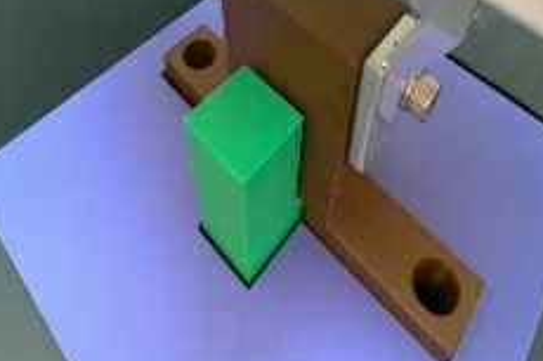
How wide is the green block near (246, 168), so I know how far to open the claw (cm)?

4.2 centimetres

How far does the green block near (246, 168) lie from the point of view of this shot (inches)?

4.7 inches

